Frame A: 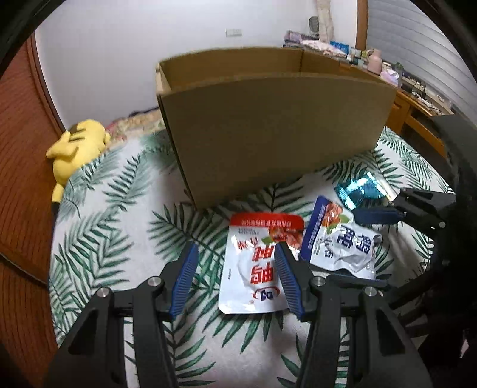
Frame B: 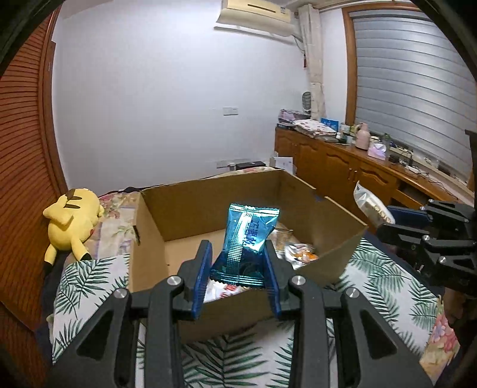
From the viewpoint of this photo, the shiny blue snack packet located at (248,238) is 5 inches away.
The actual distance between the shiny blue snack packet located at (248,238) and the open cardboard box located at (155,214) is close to 11 inches.
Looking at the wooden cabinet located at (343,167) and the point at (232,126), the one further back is the point at (232,126).
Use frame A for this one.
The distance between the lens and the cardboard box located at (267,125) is 5 inches.
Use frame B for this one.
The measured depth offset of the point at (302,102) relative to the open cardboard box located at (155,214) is 68 inches.
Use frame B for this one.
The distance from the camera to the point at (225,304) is 6 inches.
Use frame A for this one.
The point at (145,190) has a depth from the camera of 8 inches.
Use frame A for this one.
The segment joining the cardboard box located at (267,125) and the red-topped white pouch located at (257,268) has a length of 4 inches.
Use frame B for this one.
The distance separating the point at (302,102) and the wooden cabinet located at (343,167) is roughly 48 inches.
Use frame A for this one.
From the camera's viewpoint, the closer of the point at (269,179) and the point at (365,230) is the point at (365,230).
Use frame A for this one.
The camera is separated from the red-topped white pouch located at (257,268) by 5 inches.
